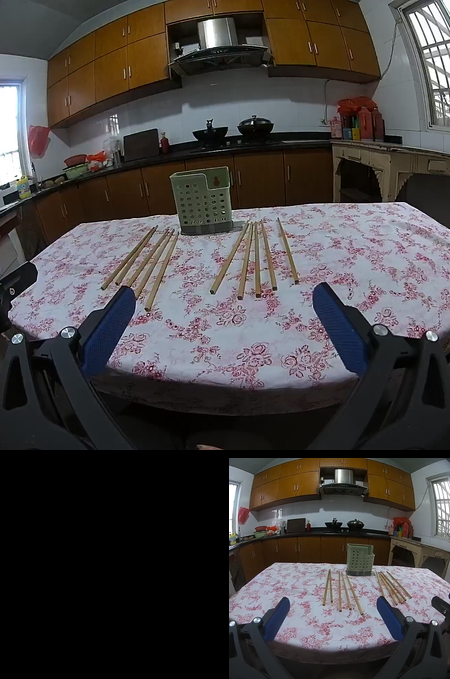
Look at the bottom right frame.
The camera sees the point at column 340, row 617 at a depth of 10.3 in.
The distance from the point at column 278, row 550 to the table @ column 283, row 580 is 57.6 in.
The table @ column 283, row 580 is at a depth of 16.4 in.
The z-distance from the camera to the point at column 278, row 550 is 62.0 in.
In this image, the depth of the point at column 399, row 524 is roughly 74.0 in.
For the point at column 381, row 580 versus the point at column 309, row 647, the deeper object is the point at column 381, row 580.
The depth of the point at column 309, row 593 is 13.8 in.
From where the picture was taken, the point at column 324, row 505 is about 73.0 in away.
